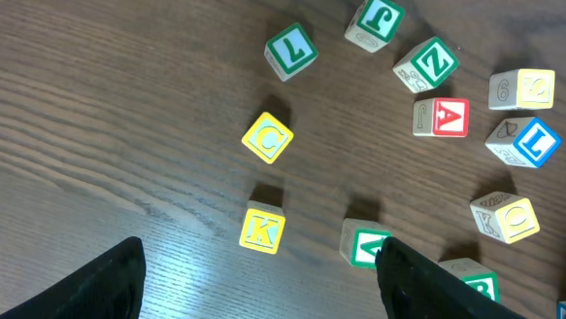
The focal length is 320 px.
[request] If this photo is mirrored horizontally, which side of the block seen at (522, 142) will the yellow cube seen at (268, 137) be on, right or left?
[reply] right
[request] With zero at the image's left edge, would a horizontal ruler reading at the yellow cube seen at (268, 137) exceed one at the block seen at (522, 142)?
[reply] no
